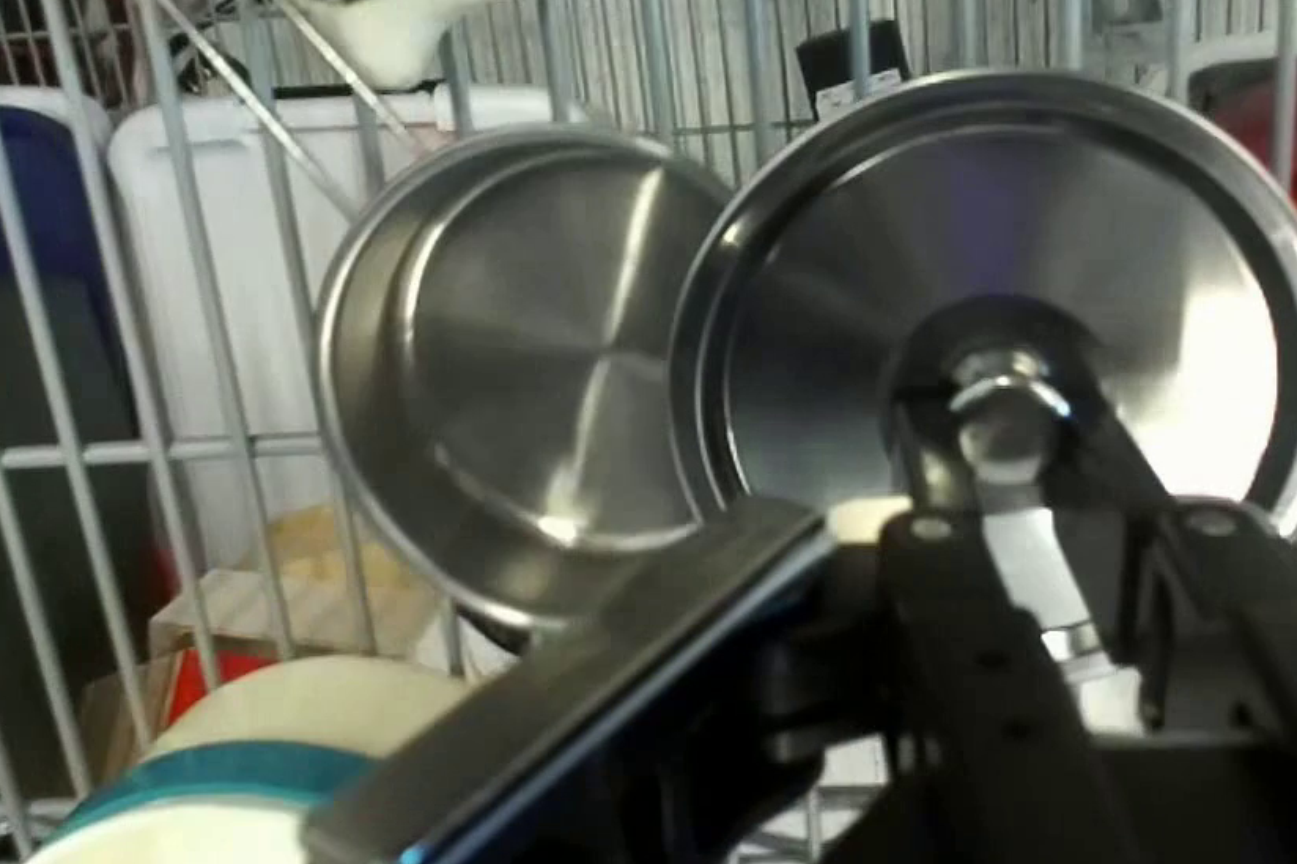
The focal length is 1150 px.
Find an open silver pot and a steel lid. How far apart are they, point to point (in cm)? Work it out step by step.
Open silver pot: pixel (515, 378), depth ≈ 21.7 cm
Steel lid: pixel (822, 251), depth ≈ 18.0 cm
Difference in the image plane ≈ 6.1 cm
Depth difference = 21.7 − 18.0 = 3.7 cm
Straight-line distance = √(difference in the image plane² + depth difference²) = √(6.1² + 3.7²) = 7.1 cm
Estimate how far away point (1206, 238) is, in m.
0.173
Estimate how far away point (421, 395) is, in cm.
22.0
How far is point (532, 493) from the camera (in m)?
0.221
